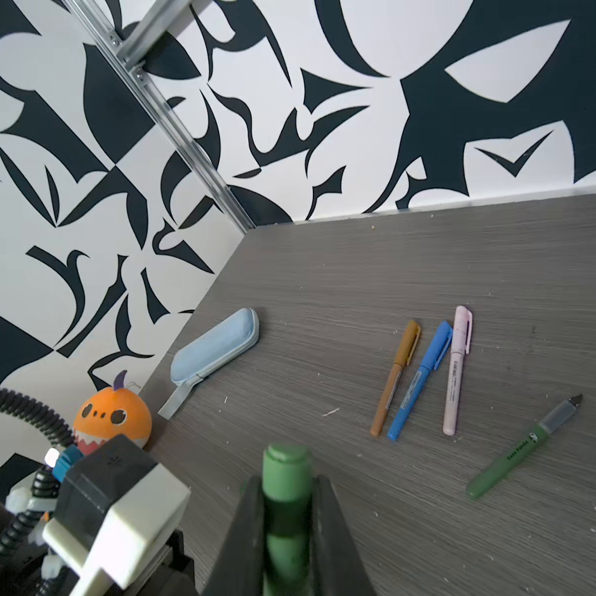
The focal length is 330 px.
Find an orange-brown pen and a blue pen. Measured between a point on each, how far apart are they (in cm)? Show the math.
Orange-brown pen: pixel (412, 334), depth ≈ 39.9 cm
Blue pen: pixel (442, 336), depth ≈ 37.7 cm
Gap in the image plane ≈ 2.6 cm
Depth gap = 39.9 - 37.7 = 2.2 cm
Straight-line distance = √(gap in the image plane² + depth gap²) = √(2.6² + 2.2²) = 3.4 cm
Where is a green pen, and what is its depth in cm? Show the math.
Pixel: (568, 408)
Edges: (468, 496), (583, 396)
Size in pixels = √((583 - 468)² + (496 - 396)²) = 152 px
Actual size ≈ 12.4 cm
Distance from the camera = focal length · actual size / size in pixels = 330 · 12.4 / 152 = 26.9 cm
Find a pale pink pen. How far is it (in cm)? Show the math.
Pixel: (462, 315)
Edges: (447, 435), (465, 307)
Size in pixels = √((465 - 447)² + (435 - 307)²) = 129 px
Actual size ≈ 13.6 cm
Distance from the camera = focal length · actual size / size in pixels = 330 · 13.6 / 129 = 34.8 cm
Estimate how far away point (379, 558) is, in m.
0.29
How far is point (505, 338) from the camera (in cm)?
34.8
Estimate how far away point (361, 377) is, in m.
0.42
